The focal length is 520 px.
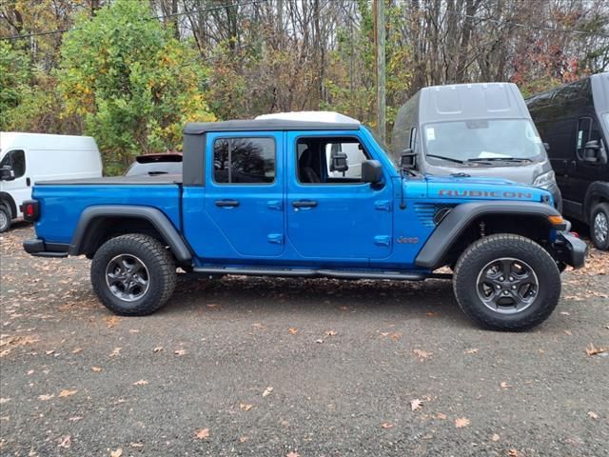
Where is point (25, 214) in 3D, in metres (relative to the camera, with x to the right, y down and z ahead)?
(-2.85, -0.14, 5.27)

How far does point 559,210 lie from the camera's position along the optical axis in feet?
23.2

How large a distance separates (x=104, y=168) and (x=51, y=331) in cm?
1181

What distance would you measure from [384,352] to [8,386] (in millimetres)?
2856

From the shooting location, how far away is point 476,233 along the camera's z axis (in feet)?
16.1

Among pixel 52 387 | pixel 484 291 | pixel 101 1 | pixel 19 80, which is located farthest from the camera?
pixel 101 1

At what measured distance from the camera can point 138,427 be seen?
3.16m

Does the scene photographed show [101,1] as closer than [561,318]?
No

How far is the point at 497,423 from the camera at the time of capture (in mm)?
3070

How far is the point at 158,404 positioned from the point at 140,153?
11.2 metres

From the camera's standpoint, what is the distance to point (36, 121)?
17.4 m

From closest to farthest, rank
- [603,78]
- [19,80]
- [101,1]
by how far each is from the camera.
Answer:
[603,78]
[19,80]
[101,1]

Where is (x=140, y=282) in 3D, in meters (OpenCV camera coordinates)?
(-1.66, 0.54, 5.21)

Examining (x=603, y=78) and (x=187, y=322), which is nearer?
(x=187, y=322)

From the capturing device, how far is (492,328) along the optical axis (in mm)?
4535

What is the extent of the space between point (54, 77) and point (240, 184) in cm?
1469

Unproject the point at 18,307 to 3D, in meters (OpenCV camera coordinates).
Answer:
(-3.23, 0.89, 5.82)

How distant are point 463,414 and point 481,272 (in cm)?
160

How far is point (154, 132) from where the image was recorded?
12.5 m

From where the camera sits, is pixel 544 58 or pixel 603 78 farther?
pixel 544 58

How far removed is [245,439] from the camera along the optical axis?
2.99 meters

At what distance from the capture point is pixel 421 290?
5887 millimetres

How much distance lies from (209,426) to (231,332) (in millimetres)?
1572
